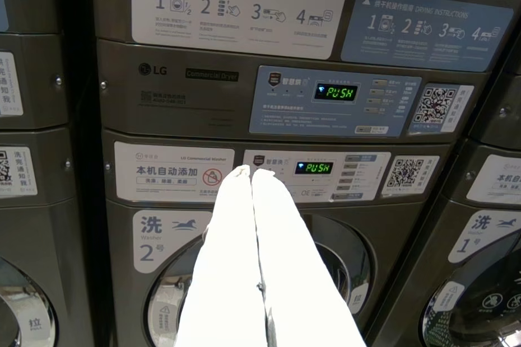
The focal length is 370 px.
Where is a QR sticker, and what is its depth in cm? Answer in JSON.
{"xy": [437, 98], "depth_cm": 62.1}
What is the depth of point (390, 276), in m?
0.924
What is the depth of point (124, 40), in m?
0.488
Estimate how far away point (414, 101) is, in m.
0.612
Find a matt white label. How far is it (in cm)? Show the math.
Location: (280, 27)
Endpoints: (132, 29), (336, 29)
Apparent span = 336 − 132 = 204 px
Actual span ≈ 28.4 cm
Depth = focal length × actual span ÷ apparent span = 370 × 28.4 ÷ 204 = 51.5 cm
